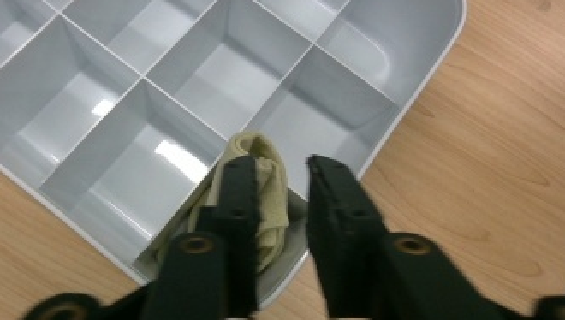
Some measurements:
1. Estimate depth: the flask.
I can't tell, because I don't see any flask.
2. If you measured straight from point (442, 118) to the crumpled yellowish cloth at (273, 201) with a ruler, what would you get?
17.9cm.
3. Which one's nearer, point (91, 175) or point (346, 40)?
Point (91, 175).
